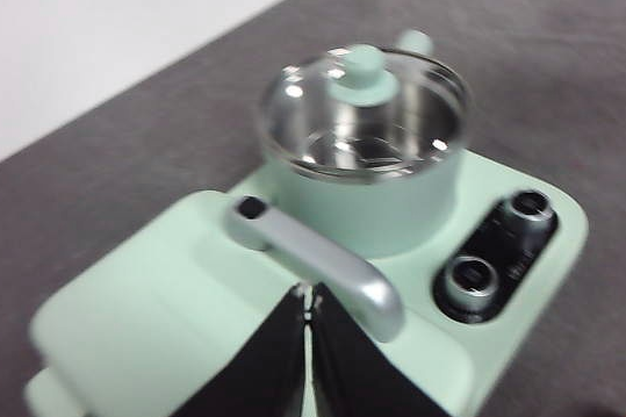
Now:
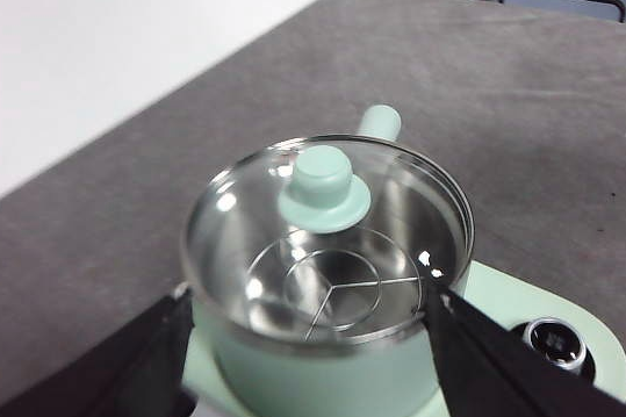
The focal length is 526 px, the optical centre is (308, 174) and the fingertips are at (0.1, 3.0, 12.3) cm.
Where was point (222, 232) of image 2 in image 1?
[289, 112]
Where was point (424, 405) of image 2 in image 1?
[424, 242]
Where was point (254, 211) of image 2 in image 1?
[311, 101]
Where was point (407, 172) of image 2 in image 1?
[426, 76]
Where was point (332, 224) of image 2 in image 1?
[366, 100]
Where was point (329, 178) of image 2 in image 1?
[366, 66]
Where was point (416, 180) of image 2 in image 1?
[431, 82]
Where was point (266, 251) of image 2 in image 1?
[318, 138]
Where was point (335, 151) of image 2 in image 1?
[373, 49]
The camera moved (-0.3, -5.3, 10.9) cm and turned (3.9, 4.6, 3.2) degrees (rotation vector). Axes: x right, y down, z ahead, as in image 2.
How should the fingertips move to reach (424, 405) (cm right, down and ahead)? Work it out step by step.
Match in image 1: (424, 242)
Lens distortion: small
Corrected for the turn = (424, 242) rotated by (-3.9, -4.6, -3.2) degrees = (386, 272)
Parallax in y = 272 - 405 = -133 px
Pixels from centre = 272 - 174 = 98 px
Depth = (focal length * move down - pixels from centre * move ahead) / parallax = (526 * (-5.3) - 98 * 10.9) / (-133) = (-2787.8 - 1068.2) / (-133) = -3856 / (-133) = 29.0 cm
Right of the camera = (x - centre x) * depth / focal length = (424 - 308) * 29.0 / 526 = 6.4 cm
Down from the camera = (y - centre y) * depth / focal length = (405 - 174) * 29.0 / 526 = 12.7 cm
Offset = (right, down, depth) - fingertips = (6.4, 12.7, 29.0) - (0.1, 3.0, 12.3) = (6.3, 9.7, 16.7) cm
Between the fingers? no
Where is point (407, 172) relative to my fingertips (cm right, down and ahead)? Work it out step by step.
Match in image 1: (426, 76)
Lens distortion: small
Corrected for the turn = (426, 76) rotated by (-3.9, -4.6, -3.2) degrees = (377, 109)
Parallax in y = 109 - 172 = -63 px
Pixels from centre = 109 - 174 = -65 px
Depth = (focal length * move down - pixels from centre * move ahead) / parallax = (526 * (-5.3) - (-65) * 10.9) / (-63) = (-2787.8 - (-708.5)) / (-63) = -2079.3 / (-63) = 33.0 cm
Right of the camera = (x - centre x) * depth / focal length = (407 - 308) * 33.0 / 526 = 6.2 cm
Down from the camera = (y - centre y) * depth / focal length = (172 - 174) * 33.0 / 526 = -0.1 cm
Offset = (right, down, depth) - fingertips = (6.2, -0.1, 33.0) - (0.1, 3.0, 12.3) = (6.1, -3.1, 20.7) cm
Between the fingers? no
